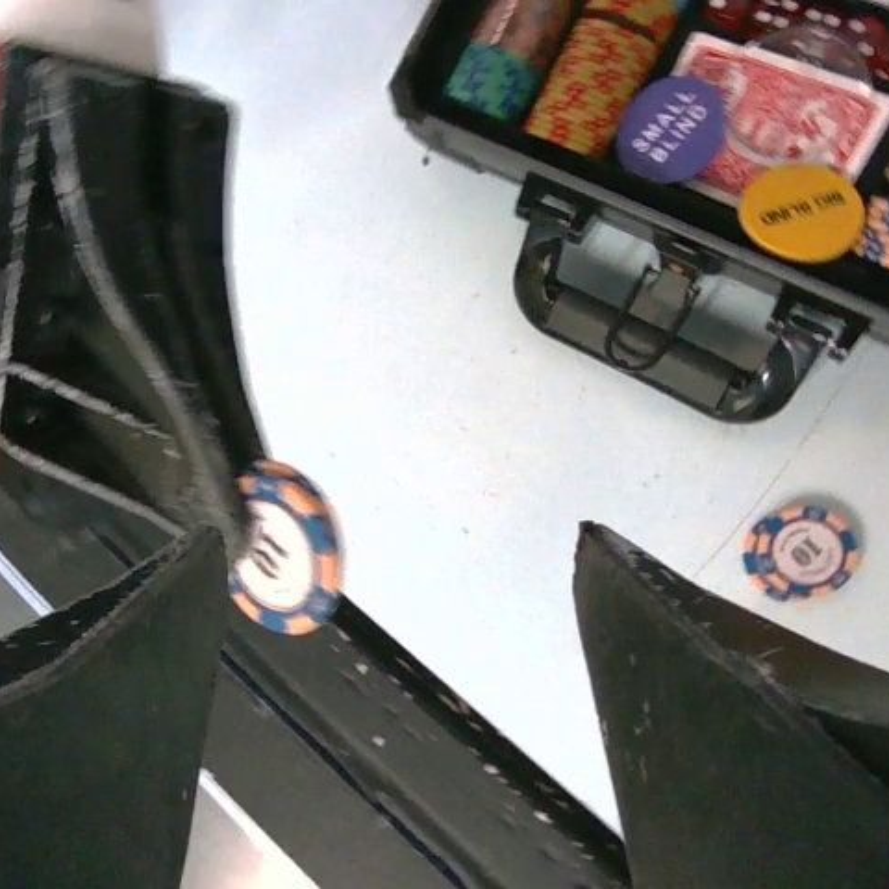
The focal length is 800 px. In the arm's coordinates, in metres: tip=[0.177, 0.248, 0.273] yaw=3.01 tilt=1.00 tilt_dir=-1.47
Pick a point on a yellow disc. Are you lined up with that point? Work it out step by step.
Yellow disc: at (802, 208)
Going straight down, the gripper lands at: (583, 519)
Error right in the picture ≈ 0.097 m
Error up in the picture ≈ 0.128 m
Picture right, in the arm's axes = (cos(yaw), sin(yaw)) = (cos(3.01), sin(3.01)) = (-0.991, 0.131)
Picture up, in the arm's axes = (-sin(yaw), cos(yaw)) = (-0.131, -0.991)
Move = error right · picture right + error up · picture up = 0.097 · (-0.991, 0.131) + 0.128 · (-0.131, -0.991) = (-0.113, -0.114) m
Goal = tip + move = (0.177, 0.248) + (-0.113, -0.114) = (0.064, 0.134) m
Length of the move = √((-0.113)² + (-0.114)²) = 0.161 m
Lined up (within 0.02 m)? 0.161 ≥ 0.02, so no
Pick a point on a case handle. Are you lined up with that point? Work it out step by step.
Case handle: at (623, 334)
Going straight down, the gripper lands at: (583, 519)
Error right in the picture ≈ 0.023 m
Error up in the picture ≈ 0.085 m
Picture right, in the arm's axes = (cos(yaw), sin(yaw)) = (cos(3.01), sin(3.01)) = (-0.991, 0.131)
Picture up, in the arm's axes = (-sin(yaw), cos(yaw)) = (-0.131, -0.991)
Move = error right · picture right + error up · picture up = 0.023 · (-0.991, 0.131) + 0.085 · (-0.131, -0.991) = (-0.034, -0.081) m
Goal = tip + move = (0.177, 0.248) + (-0.034, -0.081) = (0.143, 0.167) m
Length of the move = √((-0.034)² + (-0.081)²) = 0.088 m
Lined up (within 0.02 m)? 0.088 ≥ 0.02, so no
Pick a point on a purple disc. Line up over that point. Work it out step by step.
Purple disc: at (671, 125)
Going straight down, the gripper lands at: (583, 519)
Error right in the picture ≈ 0.048 m
Error up in the picture ≈ 0.173 m
Picture right, in the arm's axes = (cos(yaw), sin(yaw)) = (cos(3.01), sin(3.01)) = (-0.991, 0.131)
Picture up, in the arm's axes = (-sin(yaw), cos(yaw)) = (-0.131, -0.991)
Move = error right · picture right + error up · picture up = 0.048 · (-0.991, 0.131) + 0.173 · (-0.131, -0.991) = (-0.070, -0.165) m
Goal = tip + move = (0.177, 0.248) + (-0.070, -0.165) = (0.107, 0.083) m
Length of the move = √((-0.070)² + (-0.165)²) = 0.179 m
Lined up already (within 0.02 m)? 0.179 ≥ 0.02, so no
